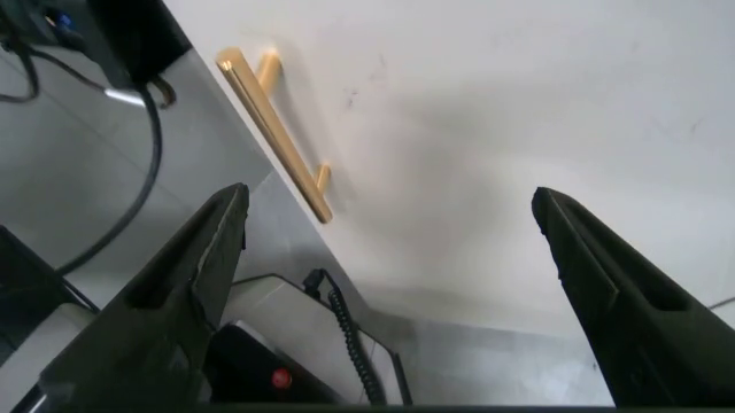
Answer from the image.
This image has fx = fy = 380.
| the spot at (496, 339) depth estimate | 69.3 cm. |
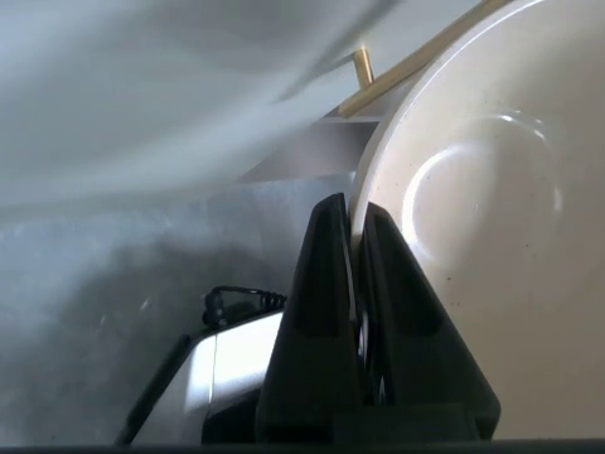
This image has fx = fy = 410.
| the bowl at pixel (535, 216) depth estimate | 16.2 cm. |
